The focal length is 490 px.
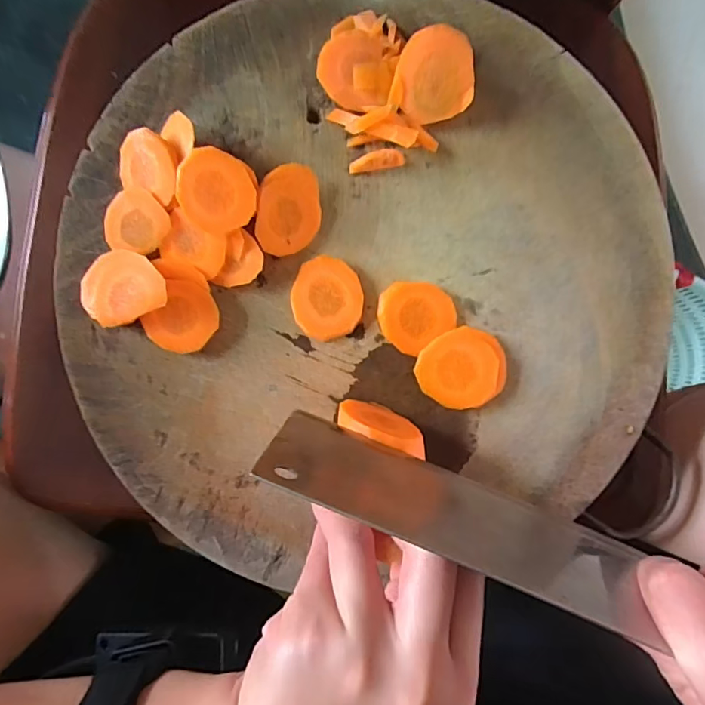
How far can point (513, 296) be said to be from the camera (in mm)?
285

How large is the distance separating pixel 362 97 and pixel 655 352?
0.221 metres

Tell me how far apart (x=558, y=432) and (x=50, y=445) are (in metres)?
0.320

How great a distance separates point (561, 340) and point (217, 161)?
8.26 inches

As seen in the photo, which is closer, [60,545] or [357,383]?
[357,383]

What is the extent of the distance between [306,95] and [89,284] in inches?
6.16

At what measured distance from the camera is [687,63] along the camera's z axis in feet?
3.039

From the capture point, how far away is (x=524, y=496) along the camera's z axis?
0.283 m

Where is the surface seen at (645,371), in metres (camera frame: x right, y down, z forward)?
(0.171, 0.011, 0.288)

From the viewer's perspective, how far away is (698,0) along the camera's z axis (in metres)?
0.883

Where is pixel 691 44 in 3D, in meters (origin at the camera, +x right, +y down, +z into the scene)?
(0.626, -0.569, 0.912)

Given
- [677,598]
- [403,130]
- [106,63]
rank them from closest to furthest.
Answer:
1. [677,598]
2. [403,130]
3. [106,63]

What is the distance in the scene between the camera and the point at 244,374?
274mm

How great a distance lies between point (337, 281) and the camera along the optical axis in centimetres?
27.2

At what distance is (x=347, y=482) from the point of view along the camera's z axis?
0.181 metres

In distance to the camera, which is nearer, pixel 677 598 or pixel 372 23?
pixel 677 598

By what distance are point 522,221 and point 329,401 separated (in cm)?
15.2

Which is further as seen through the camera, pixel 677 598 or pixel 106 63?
pixel 106 63

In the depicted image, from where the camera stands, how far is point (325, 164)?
0.276 metres

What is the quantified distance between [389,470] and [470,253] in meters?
0.142

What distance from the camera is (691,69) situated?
928 millimetres

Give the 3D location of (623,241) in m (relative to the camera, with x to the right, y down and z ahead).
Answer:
(0.158, -0.065, 0.288)

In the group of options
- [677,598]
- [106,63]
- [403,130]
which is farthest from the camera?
[106,63]
